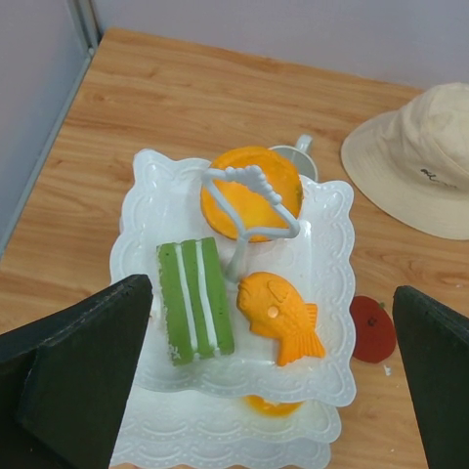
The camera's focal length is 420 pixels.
Pretend the robot grabs the cake slice and brings it to the orange fish pastry at (281, 317). Does the gripper carry it left or right in the frame?
right
Given the location of the round pastry at (252, 207), what camera-frame translation (left/right, up/down, forward/back) would bring the cake slice at (194, 300) to it? Measure in cm. Roughly is fine. Use signs: + is left and down and forward.
(-3, -5, 2)
In the frame, which way do you look from the orange fish pastry at (281, 317) to find the round pastry at (252, 207): down or up?
up
